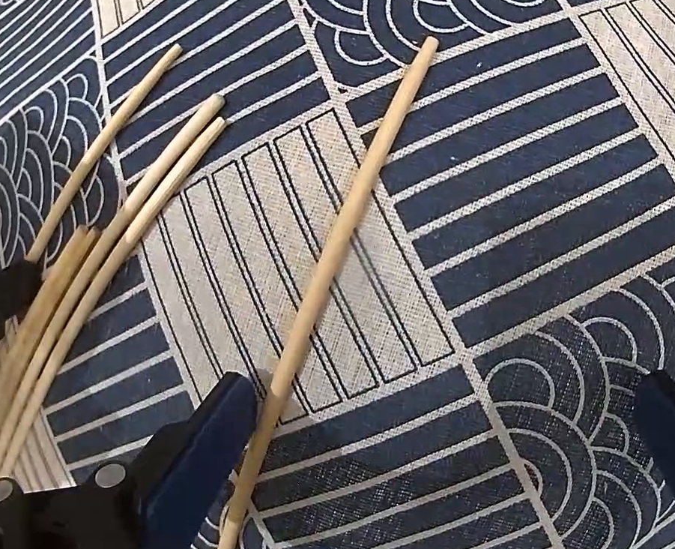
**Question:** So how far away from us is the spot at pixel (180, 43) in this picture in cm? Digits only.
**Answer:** 13.4

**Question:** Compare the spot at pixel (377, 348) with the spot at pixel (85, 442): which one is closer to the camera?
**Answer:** spot at pixel (377, 348)

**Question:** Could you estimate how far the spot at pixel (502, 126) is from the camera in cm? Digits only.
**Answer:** 10.9

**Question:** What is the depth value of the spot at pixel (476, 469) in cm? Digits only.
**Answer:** 10.7

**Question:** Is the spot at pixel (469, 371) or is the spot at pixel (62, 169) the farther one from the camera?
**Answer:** spot at pixel (62, 169)

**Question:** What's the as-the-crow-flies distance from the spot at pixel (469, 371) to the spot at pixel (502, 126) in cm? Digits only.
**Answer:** 6.3

